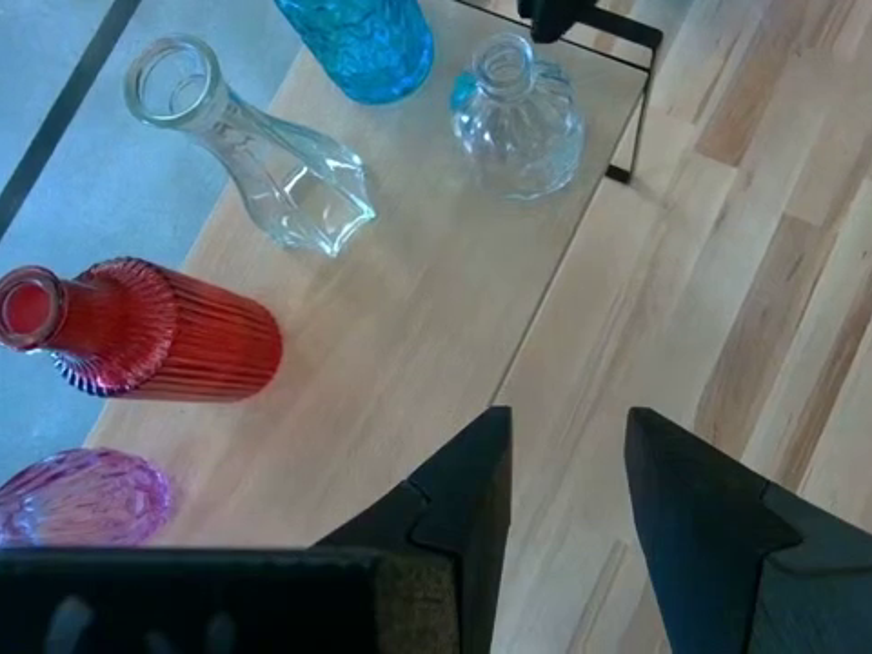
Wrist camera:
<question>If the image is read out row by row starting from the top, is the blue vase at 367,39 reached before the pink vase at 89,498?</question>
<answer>yes</answer>
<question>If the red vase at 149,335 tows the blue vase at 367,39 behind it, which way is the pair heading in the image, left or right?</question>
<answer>left</answer>
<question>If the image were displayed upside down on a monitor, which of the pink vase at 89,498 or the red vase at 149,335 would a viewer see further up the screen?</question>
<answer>the pink vase</answer>
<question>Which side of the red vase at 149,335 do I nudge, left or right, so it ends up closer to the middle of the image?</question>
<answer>left</answer>
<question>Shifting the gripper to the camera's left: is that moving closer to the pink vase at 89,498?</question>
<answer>yes</answer>
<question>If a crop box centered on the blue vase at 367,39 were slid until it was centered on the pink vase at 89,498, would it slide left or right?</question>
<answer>left</answer>
